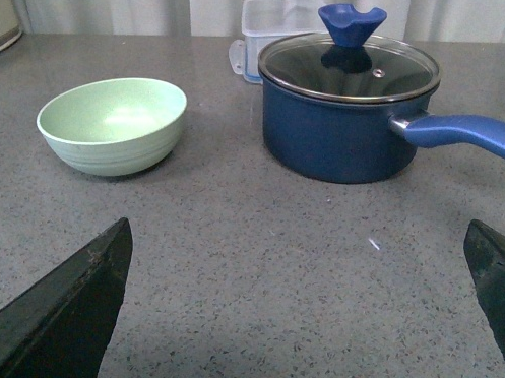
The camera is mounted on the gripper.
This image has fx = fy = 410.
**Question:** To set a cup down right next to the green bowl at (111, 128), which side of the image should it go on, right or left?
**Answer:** left

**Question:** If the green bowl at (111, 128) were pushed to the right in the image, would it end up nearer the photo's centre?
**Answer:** yes

